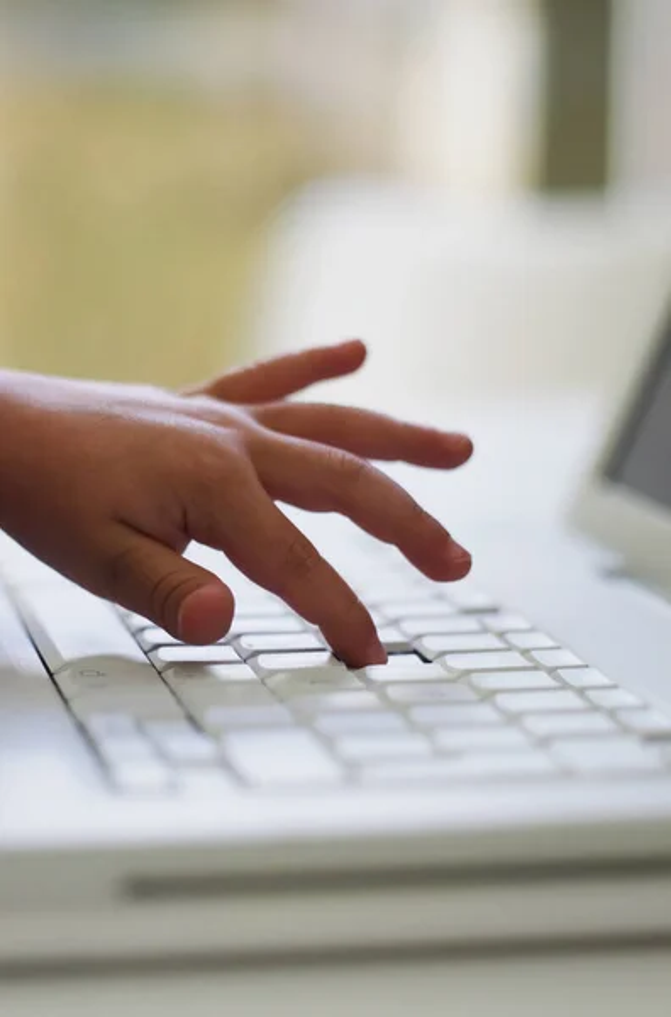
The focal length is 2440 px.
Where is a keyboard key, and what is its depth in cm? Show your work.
Position in the image: (463, 768)
Opposite edges: (361, 775), (553, 765)
Size in the image = sqrt((553 - 361)^2 + (775 - 765)^2) = 192 px
Real size ≈ 2.9 cm
Distance = focal length * real size / size in the image = 2440 * 2.9 / 192 = 36.9 cm
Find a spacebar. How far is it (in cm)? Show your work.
Position in the image: (75, 627)
Opposite edges: (17, 600), (146, 658)
Size in the image = sqrt((146 - 17)^2 + (658 - 600)^2) = 141 px
Real size ≈ 2.7 cm
Distance = focal length * real size / size in the image = 2440 * 2.7 / 141 = 46.7 cm
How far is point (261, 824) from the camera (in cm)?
34.8
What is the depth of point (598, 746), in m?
0.379
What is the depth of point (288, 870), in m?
0.345
